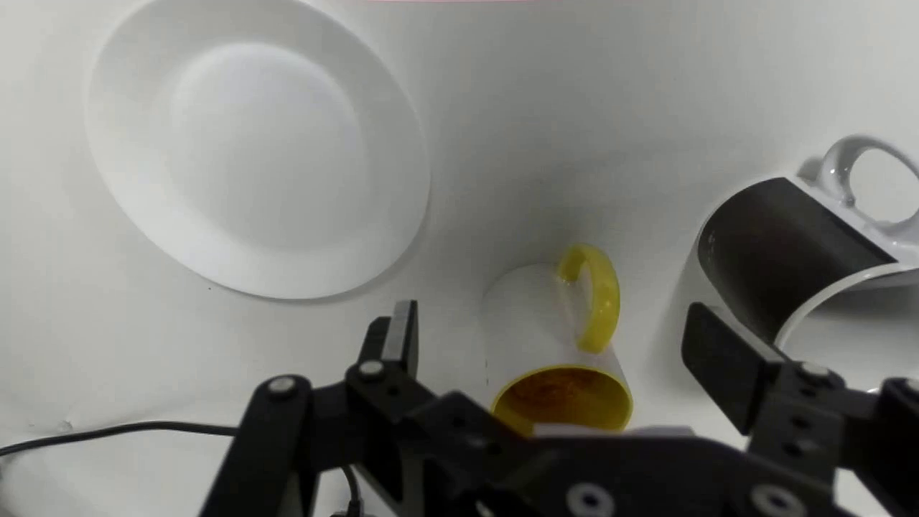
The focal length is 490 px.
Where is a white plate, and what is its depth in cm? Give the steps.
Location: (266, 151)
Endpoints: (90, 150), (426, 150)
Size in pixels = 426 - 90 = 336 px
Physical size: about 19.1 cm
Depth = focal length * physical size / size in pixels = 490 * 19.1 / 336 = 27.9 cm
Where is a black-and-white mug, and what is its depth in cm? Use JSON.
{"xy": [793, 244], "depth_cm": 26.0}
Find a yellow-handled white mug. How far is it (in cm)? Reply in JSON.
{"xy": [524, 324], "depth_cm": 29.6}
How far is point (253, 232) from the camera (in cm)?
32.8
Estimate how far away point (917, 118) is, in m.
0.29
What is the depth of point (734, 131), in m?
0.29
